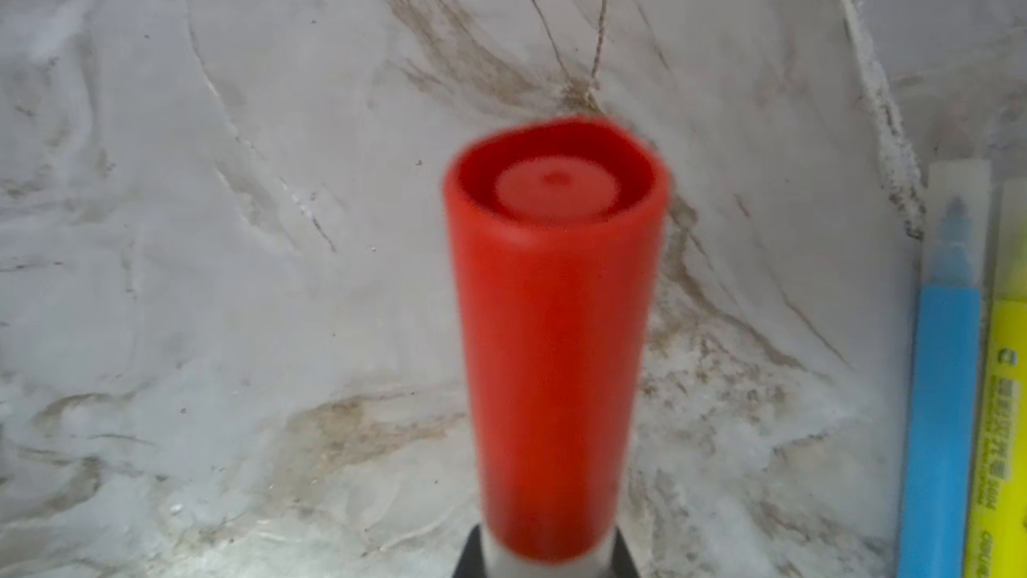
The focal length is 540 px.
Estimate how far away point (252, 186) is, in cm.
17.4
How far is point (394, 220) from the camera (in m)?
0.173
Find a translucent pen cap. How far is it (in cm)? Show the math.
Pixel: (960, 178)
Opposite edges: (953, 286), (959, 160)
Size in pixels = sqrt((959 - 953)**2 + (286 - 160)**2) = 126 px
True size ~ 3.6 cm
Depth = focal length * true size / size in pixels = 540 * 3.6 / 126 = 15.4 cm
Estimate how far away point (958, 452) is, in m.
0.153
